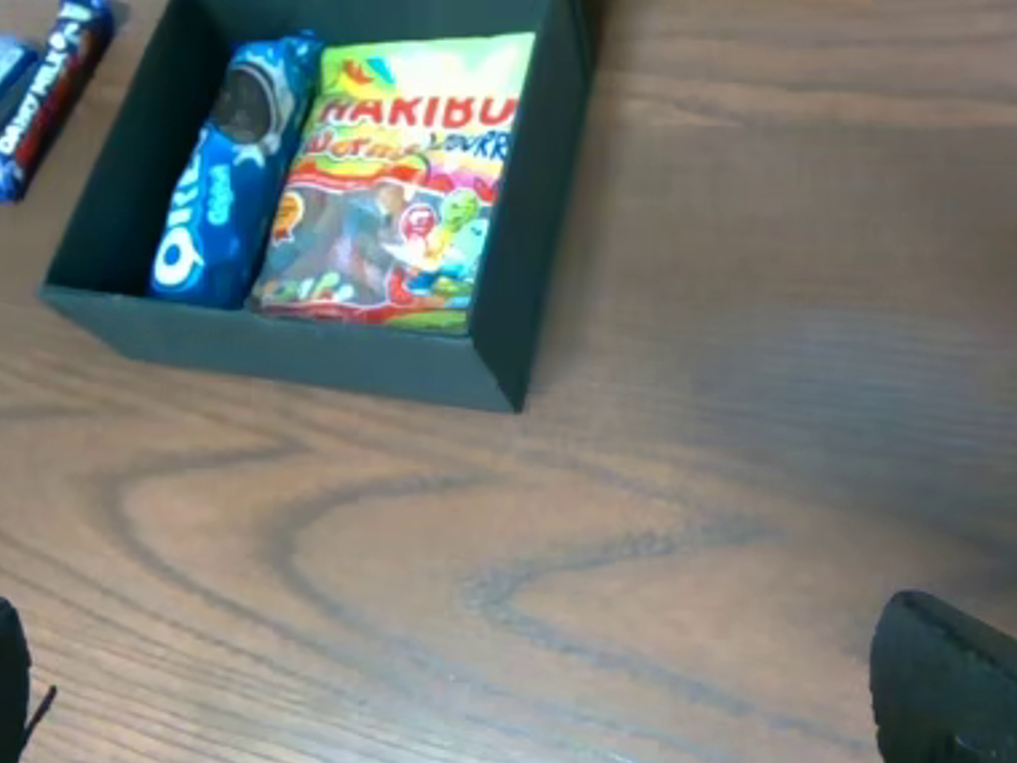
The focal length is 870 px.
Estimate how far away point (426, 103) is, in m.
0.424
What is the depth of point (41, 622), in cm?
39.4
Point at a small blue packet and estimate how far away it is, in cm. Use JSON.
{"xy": [250, 135], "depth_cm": 42.4}
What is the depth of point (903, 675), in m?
0.087
